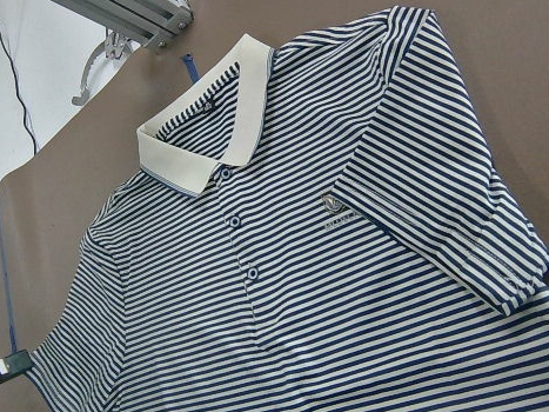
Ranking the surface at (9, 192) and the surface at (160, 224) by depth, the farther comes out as the surface at (9, 192).
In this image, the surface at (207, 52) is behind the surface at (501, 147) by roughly 7.1 inches.
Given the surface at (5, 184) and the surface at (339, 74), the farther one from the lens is the surface at (5, 184).
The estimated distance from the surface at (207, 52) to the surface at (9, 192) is 15.2 inches.
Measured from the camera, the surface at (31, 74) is 39.2 inches away.
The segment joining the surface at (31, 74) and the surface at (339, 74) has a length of 29.7 inches.
